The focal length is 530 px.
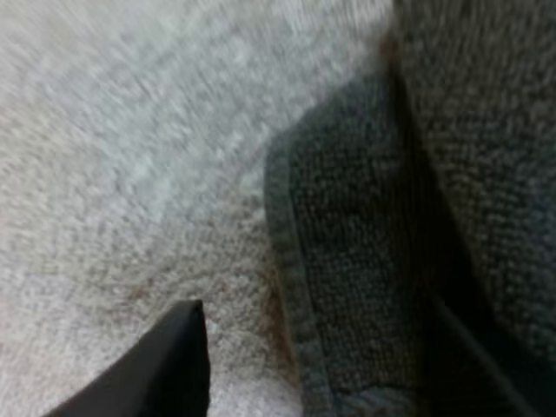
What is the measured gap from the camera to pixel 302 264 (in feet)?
0.417

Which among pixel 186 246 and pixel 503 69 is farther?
pixel 186 246

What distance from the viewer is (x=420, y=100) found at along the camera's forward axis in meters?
0.112

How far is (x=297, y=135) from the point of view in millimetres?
130

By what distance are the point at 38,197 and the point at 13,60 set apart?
1.72 inches

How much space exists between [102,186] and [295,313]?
0.247 feet

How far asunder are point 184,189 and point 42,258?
5.2 centimetres

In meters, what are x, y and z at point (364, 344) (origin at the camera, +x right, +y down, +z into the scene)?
(0.019, 0.030, 0.124)

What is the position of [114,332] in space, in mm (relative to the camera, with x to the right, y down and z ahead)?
(-52, 36, 164)

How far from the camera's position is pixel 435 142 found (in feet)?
0.358

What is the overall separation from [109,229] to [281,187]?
64 millimetres

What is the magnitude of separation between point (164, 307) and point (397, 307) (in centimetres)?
7.4

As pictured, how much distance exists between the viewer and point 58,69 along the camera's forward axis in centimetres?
16.4

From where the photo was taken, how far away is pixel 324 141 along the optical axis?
0.412ft

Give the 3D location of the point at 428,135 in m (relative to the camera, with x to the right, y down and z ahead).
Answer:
(0.030, -0.017, 0.111)

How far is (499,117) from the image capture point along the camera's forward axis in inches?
3.82

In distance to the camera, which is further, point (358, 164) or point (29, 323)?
point (29, 323)

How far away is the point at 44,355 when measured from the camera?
16.8cm

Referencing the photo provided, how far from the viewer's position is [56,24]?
0.163 metres

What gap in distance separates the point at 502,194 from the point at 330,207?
40 mm
